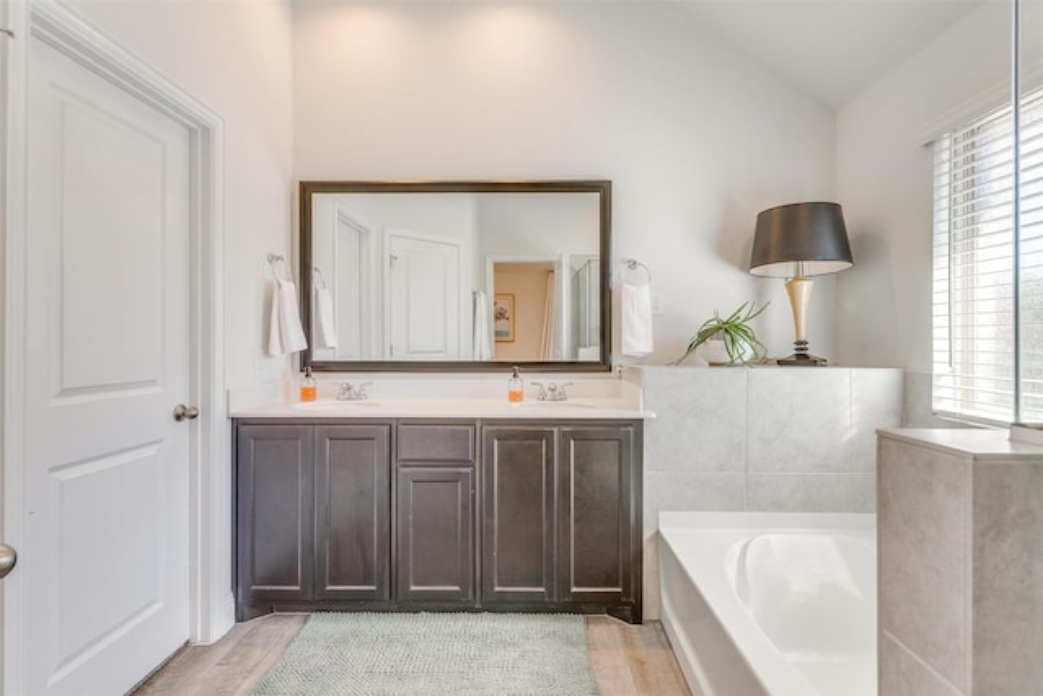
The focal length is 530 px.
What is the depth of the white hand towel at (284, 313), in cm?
241.4
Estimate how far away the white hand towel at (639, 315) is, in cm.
252.7
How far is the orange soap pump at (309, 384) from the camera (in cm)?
259.2
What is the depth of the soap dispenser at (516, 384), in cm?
254.9
